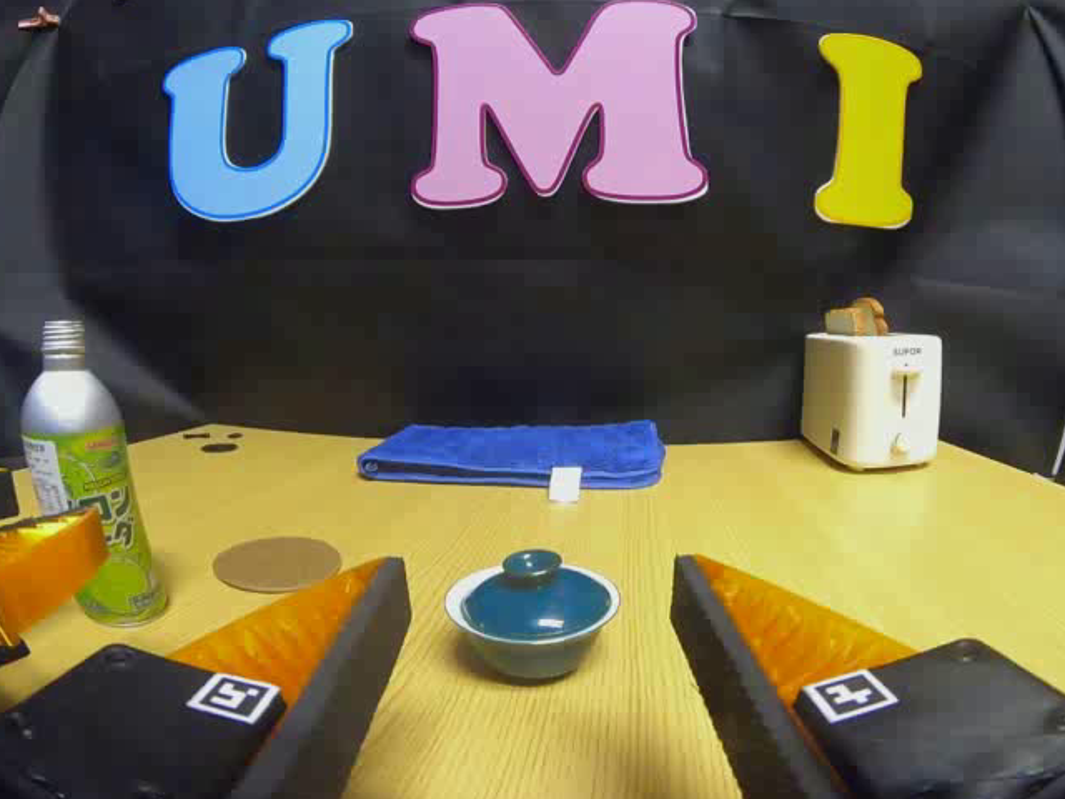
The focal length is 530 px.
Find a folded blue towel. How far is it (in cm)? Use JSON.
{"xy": [518, 455], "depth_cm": 60.7}
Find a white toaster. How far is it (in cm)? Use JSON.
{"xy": [872, 397], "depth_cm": 48.0}
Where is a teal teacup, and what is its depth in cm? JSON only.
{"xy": [533, 620], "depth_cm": 20.4}
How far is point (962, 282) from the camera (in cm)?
57.1
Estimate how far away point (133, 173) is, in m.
0.653
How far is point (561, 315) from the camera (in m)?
0.692
